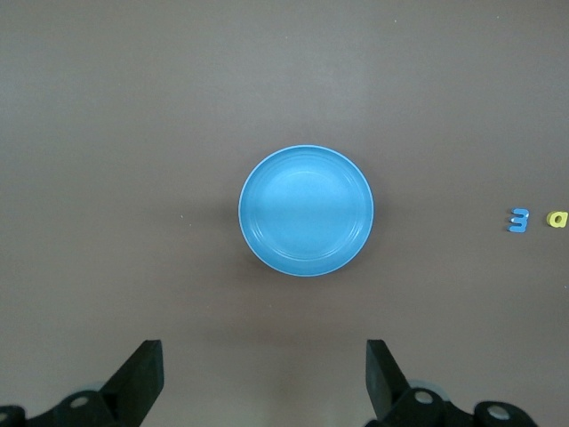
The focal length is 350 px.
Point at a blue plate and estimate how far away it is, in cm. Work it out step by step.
Pixel: (305, 202)
Edge pixels: (239, 210), (372, 210)
Size in pixels = 372 - 239 = 133 px
Actual size ≈ 19.6 cm
Distance from the camera = focal length * actual size / size in pixels = 350 * 19.6 / 133 = 51.6 cm
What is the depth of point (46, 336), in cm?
59.0
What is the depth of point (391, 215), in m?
0.527
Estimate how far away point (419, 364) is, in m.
0.581
